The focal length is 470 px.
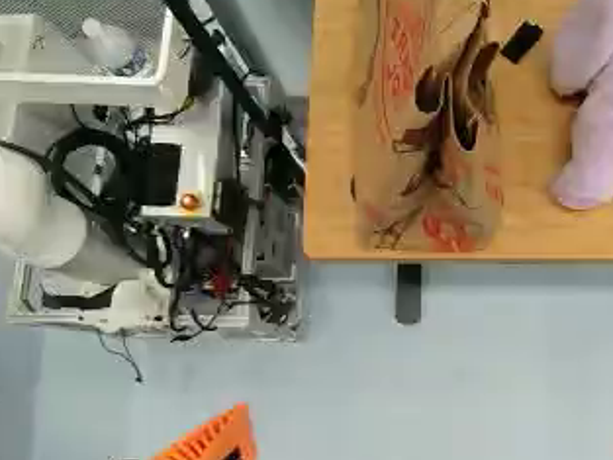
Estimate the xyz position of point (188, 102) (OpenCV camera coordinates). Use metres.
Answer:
(-0.204, -0.224, 1.016)

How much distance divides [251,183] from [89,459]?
37.64 inches

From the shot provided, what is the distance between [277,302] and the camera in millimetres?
1241

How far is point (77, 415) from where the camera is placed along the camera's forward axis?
147.0 cm

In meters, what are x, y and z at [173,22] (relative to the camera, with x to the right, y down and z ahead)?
(-0.178, -0.289, 0.816)

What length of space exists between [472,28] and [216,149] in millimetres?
695

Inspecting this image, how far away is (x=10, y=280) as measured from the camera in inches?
65.63

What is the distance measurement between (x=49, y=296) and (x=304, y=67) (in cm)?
79.3

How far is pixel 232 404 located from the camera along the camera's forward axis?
1.34 metres

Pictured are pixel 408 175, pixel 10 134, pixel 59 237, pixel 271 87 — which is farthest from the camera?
pixel 271 87

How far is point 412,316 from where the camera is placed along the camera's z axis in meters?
1.24

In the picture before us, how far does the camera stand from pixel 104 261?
0.94 meters

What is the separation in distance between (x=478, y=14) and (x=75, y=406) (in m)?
1.52

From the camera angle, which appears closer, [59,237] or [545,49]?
[545,49]

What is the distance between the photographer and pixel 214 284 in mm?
1032

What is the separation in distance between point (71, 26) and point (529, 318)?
1147mm

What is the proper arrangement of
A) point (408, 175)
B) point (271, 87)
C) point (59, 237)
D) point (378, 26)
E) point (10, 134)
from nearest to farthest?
point (408, 175), point (378, 26), point (59, 237), point (10, 134), point (271, 87)

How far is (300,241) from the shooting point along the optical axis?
1370 millimetres

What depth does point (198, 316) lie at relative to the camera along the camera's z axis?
3.387 ft

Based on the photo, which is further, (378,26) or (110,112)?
(110,112)

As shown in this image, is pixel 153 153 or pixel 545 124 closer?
pixel 545 124

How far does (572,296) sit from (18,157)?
3.822 ft

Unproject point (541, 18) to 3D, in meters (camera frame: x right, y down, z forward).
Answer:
(0.339, -0.310, 0.683)
